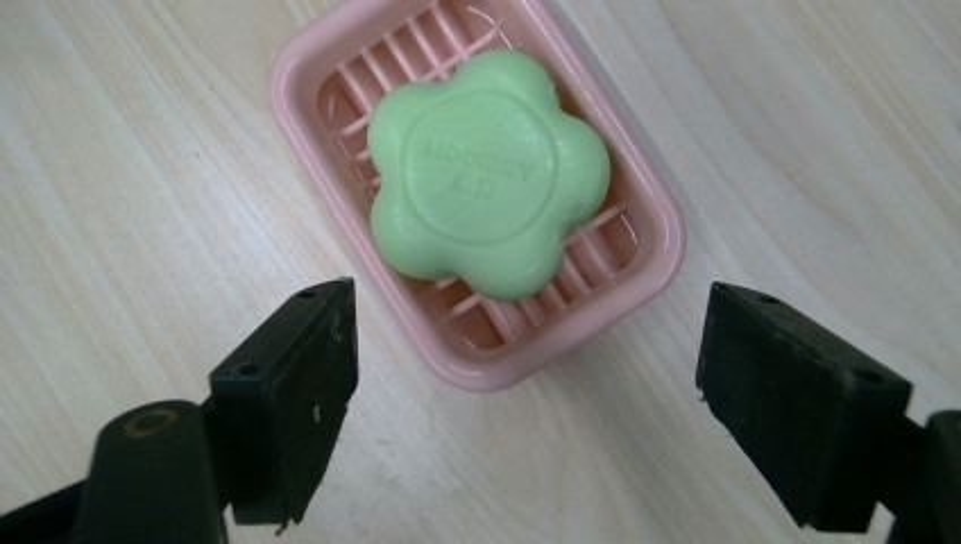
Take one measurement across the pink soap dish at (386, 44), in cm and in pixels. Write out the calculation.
True span ≈ 8.3 cm
Edge pixels: (354, 242), (598, 86)
Apparent span = √((598 − 354)² + (242 − 86)²) = 290 px
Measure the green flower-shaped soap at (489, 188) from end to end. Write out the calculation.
True span ≈ 6.3 cm
Edge pixels: (483, 53), (495, 298)
Apparent span = √((495 − 483)² + (298 − 53)²) = 245 px
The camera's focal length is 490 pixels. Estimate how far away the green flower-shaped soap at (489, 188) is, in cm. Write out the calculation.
Distance from the camera = focal length × true span ÷ apparent span = 490 × 6.3 ÷ 245 = 12.6 cm
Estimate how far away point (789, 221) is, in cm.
16.4
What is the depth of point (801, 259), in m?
0.163
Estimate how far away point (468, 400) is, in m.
0.173
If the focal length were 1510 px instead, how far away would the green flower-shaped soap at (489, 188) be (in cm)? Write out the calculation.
Distance from the camera = focal length × true span ÷ apparent span = 1510 × 6.3 ÷ 245 = 38.8 cm
